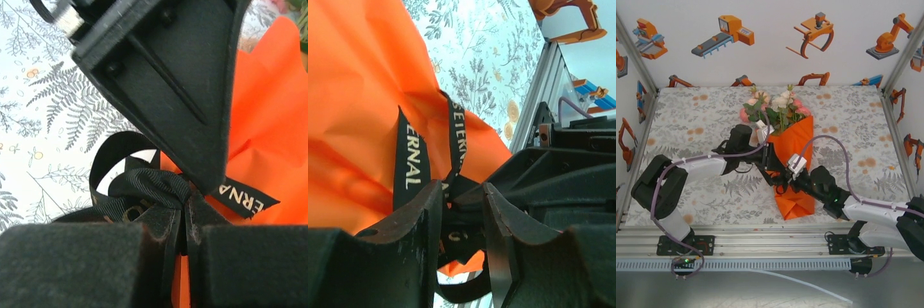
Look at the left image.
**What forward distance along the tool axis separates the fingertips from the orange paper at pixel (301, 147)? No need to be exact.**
About 2 inches.

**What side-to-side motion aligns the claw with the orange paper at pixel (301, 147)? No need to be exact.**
4 inches to the right.

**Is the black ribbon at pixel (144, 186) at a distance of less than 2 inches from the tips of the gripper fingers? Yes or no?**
Yes.

